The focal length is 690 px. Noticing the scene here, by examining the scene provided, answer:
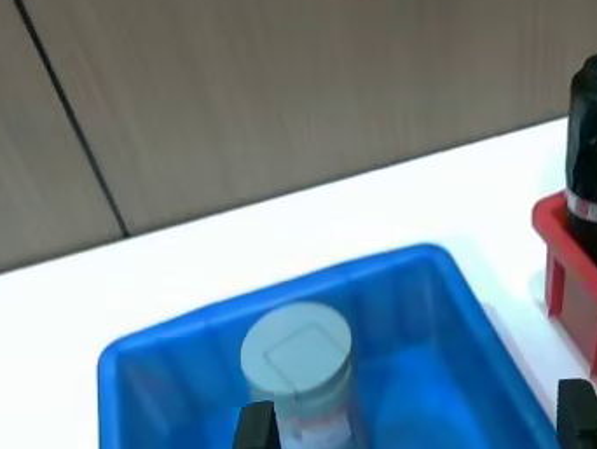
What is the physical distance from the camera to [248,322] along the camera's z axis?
1.121 ft

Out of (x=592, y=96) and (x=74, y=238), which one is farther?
(x=74, y=238)

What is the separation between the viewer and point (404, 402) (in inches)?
14.06

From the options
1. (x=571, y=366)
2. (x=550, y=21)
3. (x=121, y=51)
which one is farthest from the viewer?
(x=550, y=21)

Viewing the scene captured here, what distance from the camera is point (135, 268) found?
0.485 metres

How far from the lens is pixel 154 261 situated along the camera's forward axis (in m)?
0.488

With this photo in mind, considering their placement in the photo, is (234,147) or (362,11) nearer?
(362,11)

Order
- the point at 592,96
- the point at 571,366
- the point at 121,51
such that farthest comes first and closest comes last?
the point at 121,51 > the point at 571,366 > the point at 592,96

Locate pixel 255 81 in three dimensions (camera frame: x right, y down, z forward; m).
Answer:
(-0.027, -0.095, 0.458)

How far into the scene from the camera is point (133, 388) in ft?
1.112

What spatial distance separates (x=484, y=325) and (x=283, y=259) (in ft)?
0.624

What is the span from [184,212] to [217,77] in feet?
0.355

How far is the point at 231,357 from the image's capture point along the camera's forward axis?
352 mm

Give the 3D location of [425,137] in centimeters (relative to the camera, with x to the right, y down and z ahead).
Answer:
(9.7, -6.7, 51.7)

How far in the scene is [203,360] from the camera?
1.144ft

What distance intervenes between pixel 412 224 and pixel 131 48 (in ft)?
0.699

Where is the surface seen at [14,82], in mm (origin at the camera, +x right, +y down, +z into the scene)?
(-166, -84, 425)

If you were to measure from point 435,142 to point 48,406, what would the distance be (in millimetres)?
315

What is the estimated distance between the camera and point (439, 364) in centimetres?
36.9

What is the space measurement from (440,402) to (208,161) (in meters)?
0.235

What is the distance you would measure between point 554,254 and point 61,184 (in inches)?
12.45

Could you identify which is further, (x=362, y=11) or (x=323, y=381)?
(x=362, y=11)

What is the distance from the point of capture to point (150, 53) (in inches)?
16.99
